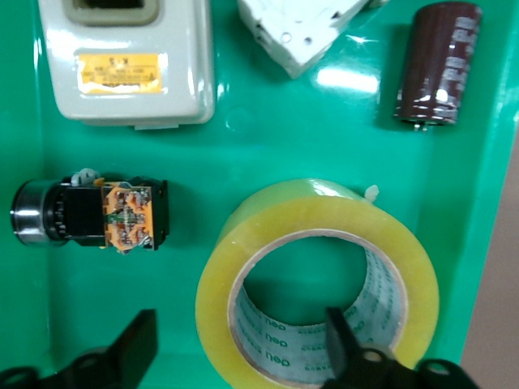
Tell me the sideways offset of the green tray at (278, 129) relative to the end effector. Answer: 1.9 cm right
how much distance between gripper fingers and the white breaker at (130, 61) Answer: ~12.9 cm
What is the forward (approach-axis) distance from the jaw tips to the green tray? Answer: ~1.5 cm
